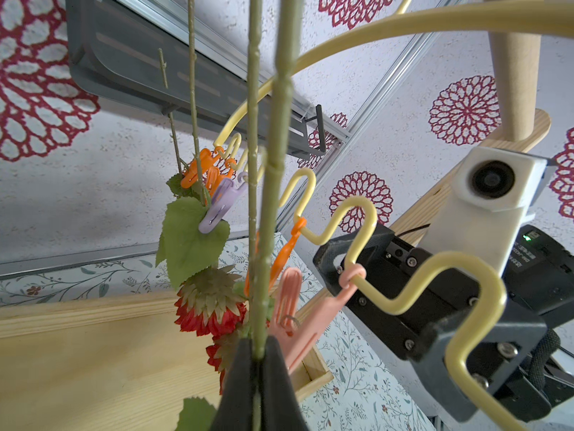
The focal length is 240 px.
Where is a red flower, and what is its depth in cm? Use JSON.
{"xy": [465, 111], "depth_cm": 65.6}
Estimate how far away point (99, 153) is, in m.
0.38
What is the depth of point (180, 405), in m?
0.37
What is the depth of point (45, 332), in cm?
33.9
